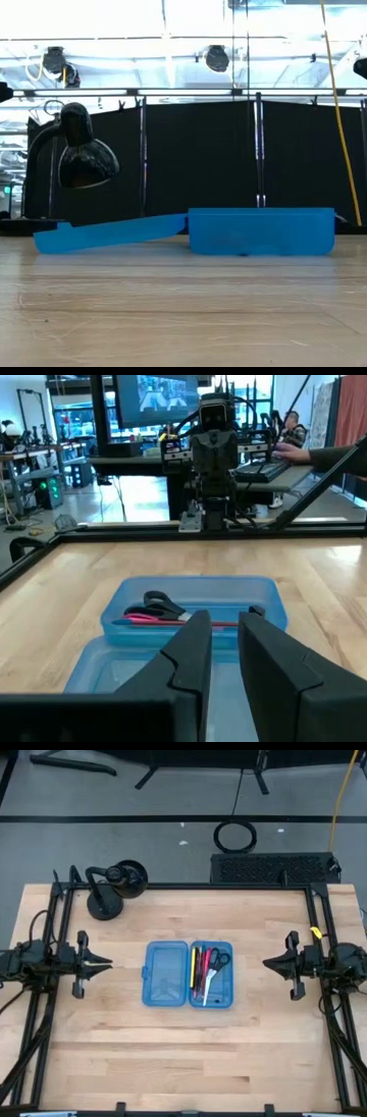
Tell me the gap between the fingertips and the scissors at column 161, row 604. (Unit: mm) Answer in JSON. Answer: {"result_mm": 359}
